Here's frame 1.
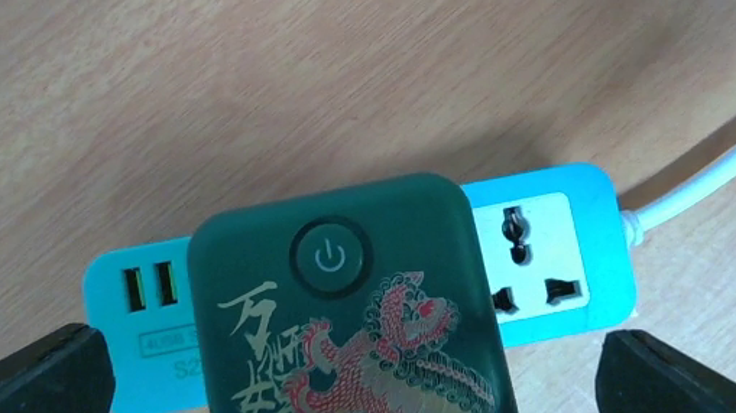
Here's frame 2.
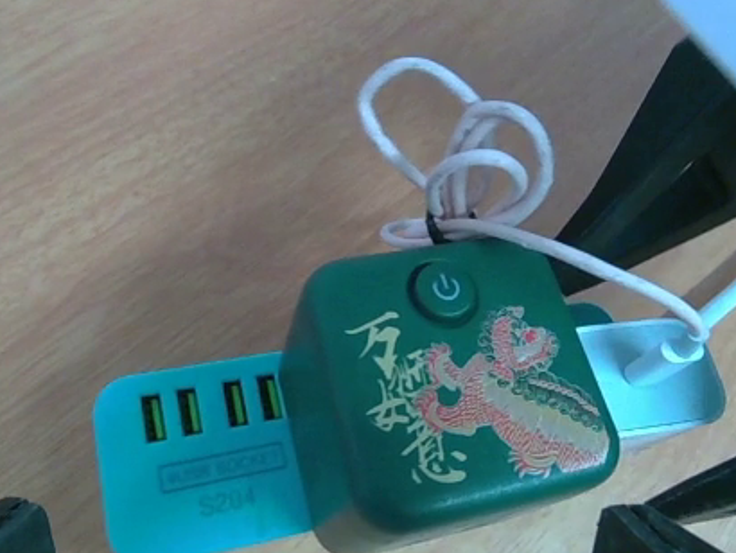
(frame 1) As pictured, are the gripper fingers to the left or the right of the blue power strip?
Left
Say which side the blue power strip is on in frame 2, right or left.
Left
